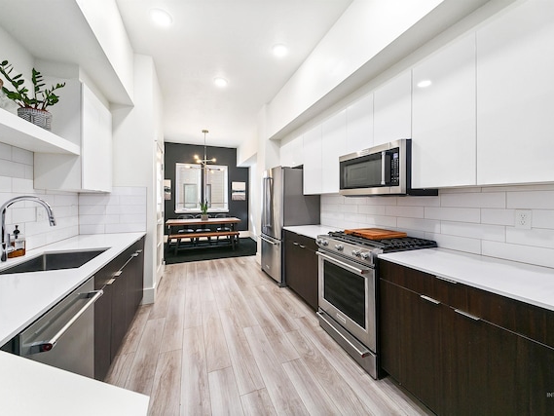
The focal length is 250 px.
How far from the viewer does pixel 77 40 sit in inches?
68.5

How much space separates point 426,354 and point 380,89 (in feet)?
6.13

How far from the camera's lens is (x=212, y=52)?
277 cm

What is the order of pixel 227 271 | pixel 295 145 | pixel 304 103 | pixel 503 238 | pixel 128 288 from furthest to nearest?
1. pixel 227 271
2. pixel 295 145
3. pixel 304 103
4. pixel 128 288
5. pixel 503 238

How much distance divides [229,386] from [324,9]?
3.05m

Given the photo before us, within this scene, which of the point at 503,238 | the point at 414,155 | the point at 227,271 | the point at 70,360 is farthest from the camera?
the point at 227,271

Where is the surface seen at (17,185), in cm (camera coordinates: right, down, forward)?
(-176, -15, 171)

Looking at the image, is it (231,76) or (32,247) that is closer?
(32,247)

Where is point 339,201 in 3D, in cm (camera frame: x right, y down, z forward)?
(80, -9, 310)

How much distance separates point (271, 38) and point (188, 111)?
2.52 meters

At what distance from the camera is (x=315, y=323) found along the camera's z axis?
240cm

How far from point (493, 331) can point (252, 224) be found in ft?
22.3

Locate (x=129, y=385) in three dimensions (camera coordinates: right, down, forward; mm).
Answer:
(-958, 1151, 1616)

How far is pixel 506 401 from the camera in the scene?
981 mm

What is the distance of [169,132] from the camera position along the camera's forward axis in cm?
585

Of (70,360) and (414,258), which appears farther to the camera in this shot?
(414,258)

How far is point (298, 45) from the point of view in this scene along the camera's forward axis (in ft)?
8.67

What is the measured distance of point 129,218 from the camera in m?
2.86

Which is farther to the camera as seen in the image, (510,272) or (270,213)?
(270,213)

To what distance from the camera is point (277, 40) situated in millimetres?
2575

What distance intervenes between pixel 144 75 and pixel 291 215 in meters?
2.44

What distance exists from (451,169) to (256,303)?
2354 mm

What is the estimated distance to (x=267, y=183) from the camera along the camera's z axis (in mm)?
3678
